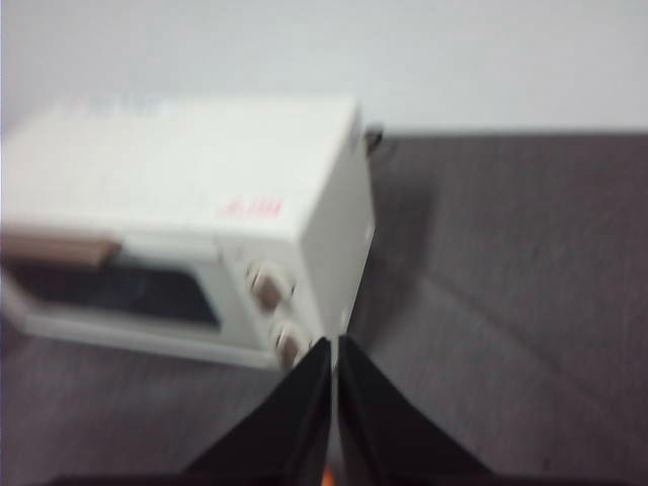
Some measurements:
Prompt: What's the z-distance of point (9, 223) from the camera? (Unit: mm)
Response: 364 mm

Prompt: For point (175, 83) and point (74, 341), whose distance to the camera is larger?
Response: point (175, 83)

Prompt: How far is point (351, 321) from me, looking through this camera? (Unit: mm)
Response: 499 mm

Prompt: Of point (508, 118) and point (21, 302), which lies nearer to the camera?
Response: point (21, 302)

Prompt: Straight-line distance, point (74, 341) to point (21, 302)? (Unit: mm)
Response: 72 mm

Prompt: How far apart are point (71, 42) and point (9, 223) in real space, point to point? (Unit: mm)
Response: 572 mm

Prompt: Along the viewing direction, how far away is point (71, 42)? (Unit: mm)
Response: 790 mm

Prompt: I'm wondering how far point (508, 118) is from point (351, 321). (Unit: mm)
Response: 441 mm

